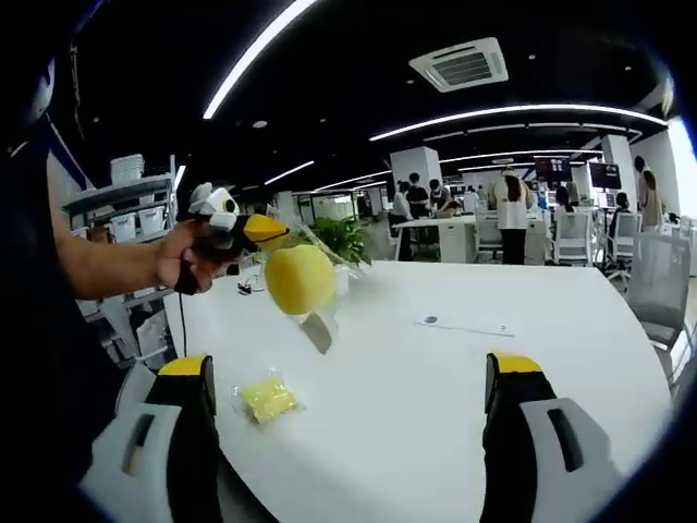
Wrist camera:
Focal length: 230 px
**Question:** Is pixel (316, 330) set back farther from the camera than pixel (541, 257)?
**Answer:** Nope

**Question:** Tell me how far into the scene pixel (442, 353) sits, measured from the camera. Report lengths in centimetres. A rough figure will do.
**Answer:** Its depth is about 45 cm.

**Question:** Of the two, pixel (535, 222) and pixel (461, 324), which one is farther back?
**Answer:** Looks like pixel (535, 222).

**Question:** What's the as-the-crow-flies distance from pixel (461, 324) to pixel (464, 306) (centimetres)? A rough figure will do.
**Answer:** Roughly 11 cm in a straight line.

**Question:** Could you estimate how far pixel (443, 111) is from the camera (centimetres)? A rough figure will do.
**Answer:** Close to 313 cm.

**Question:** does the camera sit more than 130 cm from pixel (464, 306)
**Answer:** Nope

